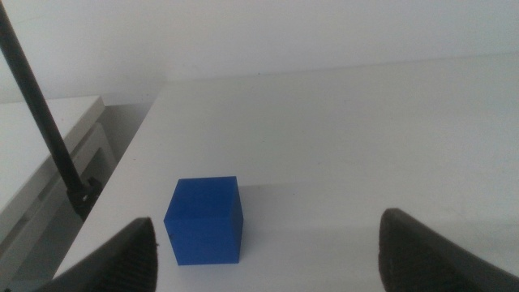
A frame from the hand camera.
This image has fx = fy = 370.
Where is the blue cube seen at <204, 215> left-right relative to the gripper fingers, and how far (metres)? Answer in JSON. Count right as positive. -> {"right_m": -0.042}
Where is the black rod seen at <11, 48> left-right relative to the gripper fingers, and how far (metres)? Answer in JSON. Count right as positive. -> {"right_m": -0.248}
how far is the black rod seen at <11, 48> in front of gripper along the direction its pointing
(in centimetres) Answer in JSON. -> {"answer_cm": 27.3}
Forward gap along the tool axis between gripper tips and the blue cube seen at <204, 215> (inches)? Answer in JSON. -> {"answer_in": 4.7}
